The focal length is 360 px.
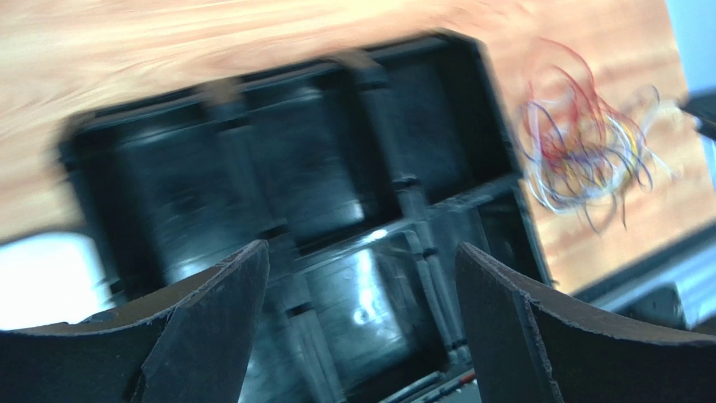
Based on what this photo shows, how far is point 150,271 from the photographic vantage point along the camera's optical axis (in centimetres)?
32.5

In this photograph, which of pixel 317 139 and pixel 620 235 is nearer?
pixel 317 139

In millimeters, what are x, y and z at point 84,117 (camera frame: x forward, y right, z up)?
(289, -225, 70)

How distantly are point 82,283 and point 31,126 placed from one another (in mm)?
140

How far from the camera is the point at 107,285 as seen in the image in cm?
25.9

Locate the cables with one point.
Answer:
(580,151)

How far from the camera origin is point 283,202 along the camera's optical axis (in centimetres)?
36.2

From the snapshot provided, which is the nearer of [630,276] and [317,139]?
[317,139]

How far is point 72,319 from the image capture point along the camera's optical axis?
0.307m

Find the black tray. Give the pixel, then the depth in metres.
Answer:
[251, 168], 0.280 metres

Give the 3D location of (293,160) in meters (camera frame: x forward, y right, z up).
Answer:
(0.367, -0.070, 0.044)

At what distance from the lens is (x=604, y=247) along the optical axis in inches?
19.10

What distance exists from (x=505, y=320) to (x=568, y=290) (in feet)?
1.455

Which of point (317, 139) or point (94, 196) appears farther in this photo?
point (317, 139)

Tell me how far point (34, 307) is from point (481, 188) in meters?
0.398

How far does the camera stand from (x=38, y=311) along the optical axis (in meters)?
0.301

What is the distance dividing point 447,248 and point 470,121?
0.143 m

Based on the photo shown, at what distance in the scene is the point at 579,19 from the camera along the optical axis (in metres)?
0.482

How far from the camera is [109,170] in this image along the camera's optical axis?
1.050 ft
